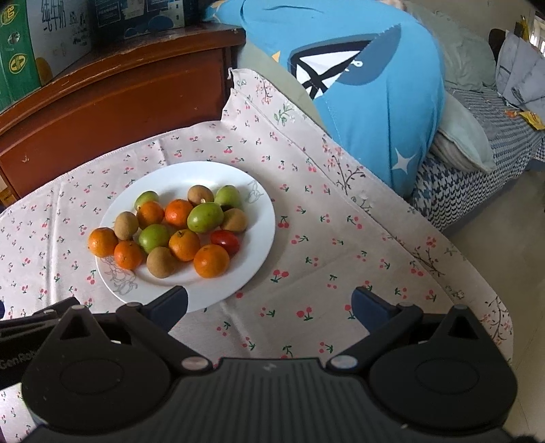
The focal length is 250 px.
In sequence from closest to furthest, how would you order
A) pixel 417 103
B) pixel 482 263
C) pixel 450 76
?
pixel 417 103, pixel 482 263, pixel 450 76

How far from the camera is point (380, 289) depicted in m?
0.226

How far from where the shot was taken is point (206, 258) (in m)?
0.215

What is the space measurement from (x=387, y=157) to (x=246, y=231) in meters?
0.154

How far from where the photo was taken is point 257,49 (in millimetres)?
287

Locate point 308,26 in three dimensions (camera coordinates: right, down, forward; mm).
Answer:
(39, -199, 189)

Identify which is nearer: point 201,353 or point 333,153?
point 201,353

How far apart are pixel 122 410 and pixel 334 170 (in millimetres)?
250

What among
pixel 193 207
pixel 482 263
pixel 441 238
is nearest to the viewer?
pixel 441 238

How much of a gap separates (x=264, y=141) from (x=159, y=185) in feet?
0.513

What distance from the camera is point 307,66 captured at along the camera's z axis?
0.218 meters

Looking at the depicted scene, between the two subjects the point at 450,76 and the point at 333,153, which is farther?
the point at 450,76

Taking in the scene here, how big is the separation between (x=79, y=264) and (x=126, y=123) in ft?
0.768

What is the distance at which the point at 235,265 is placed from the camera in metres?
0.233

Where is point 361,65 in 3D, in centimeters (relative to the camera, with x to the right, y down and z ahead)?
(7.4, -13.0, 16.2)

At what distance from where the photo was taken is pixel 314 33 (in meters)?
0.187

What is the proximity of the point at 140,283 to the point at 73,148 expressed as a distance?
28.3 centimetres

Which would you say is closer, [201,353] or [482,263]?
[201,353]

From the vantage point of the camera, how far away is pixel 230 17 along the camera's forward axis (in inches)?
12.36

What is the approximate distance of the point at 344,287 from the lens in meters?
0.228

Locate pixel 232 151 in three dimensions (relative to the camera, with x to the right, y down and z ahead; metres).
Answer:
(-0.054, -0.115, 0.362)

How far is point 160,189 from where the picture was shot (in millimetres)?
301

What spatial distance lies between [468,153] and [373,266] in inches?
6.13
